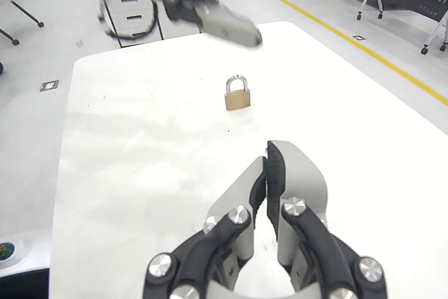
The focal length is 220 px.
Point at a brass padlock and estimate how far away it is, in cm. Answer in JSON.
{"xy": [240, 98], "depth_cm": 38.5}
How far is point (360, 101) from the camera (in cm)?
42.1
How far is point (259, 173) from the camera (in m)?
0.11
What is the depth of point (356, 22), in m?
2.82
